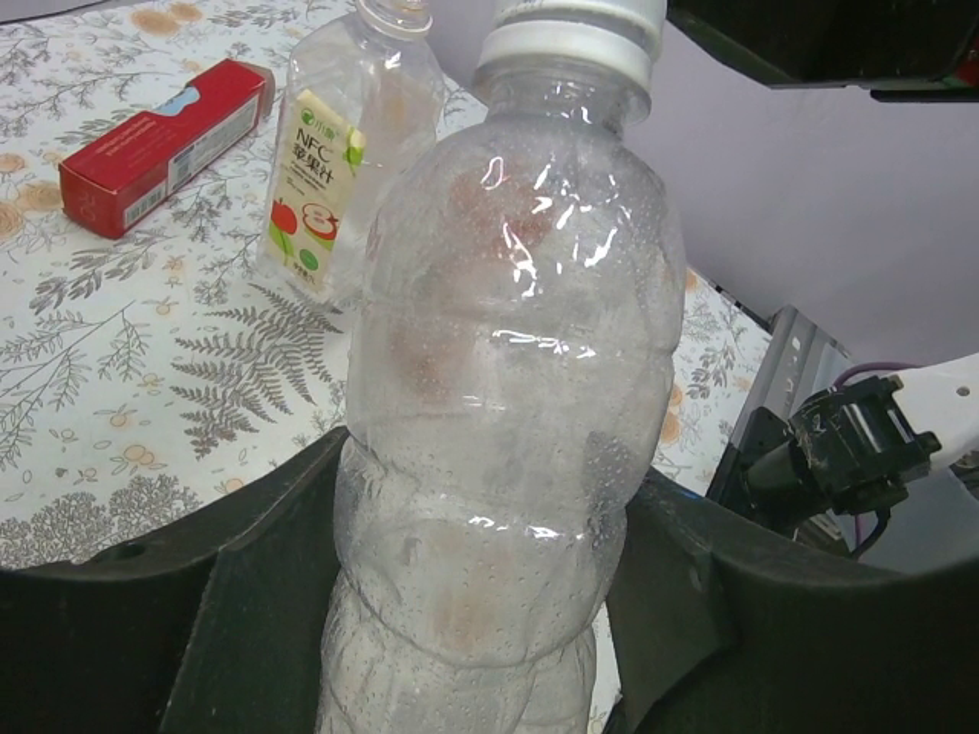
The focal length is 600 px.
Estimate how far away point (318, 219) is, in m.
0.384
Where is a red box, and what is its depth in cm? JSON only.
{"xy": [124, 175], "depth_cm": 40.0}
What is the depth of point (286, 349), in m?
0.429
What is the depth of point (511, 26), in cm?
8.7
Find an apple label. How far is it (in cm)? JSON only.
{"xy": [317, 167], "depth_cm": 35.8}
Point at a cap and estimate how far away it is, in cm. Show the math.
Location: (617, 34)
Edges: (496, 21), (660, 47)
Span in pixels = √((660 − 496)² + (47 − 21)²) = 166 px
Physical span ≈ 2.5 cm
Depth = focal length × physical span / span in pixels = 600 × 2.5 / 166 = 9.0 cm
